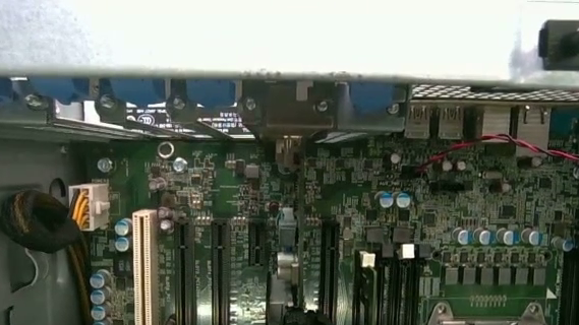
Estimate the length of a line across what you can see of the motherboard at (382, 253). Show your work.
Physical size ≈ 27.5 cm
Edge pixels: (91, 250), (565, 255)
Apparent size = sqrt((565 - 91)^2 + (255 - 250)^2) = 474 px
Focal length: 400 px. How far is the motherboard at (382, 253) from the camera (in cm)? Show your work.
Depth = focal length * physical size / apparent size = 400 * 27.5 / 474 = 23.2 cm
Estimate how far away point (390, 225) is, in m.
0.23
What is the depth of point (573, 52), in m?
0.07
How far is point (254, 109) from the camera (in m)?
0.11
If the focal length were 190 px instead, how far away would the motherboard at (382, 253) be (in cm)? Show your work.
Depth = focal length * physical size / apparent size = 190 * 27.5 / 474 = 11.0 cm
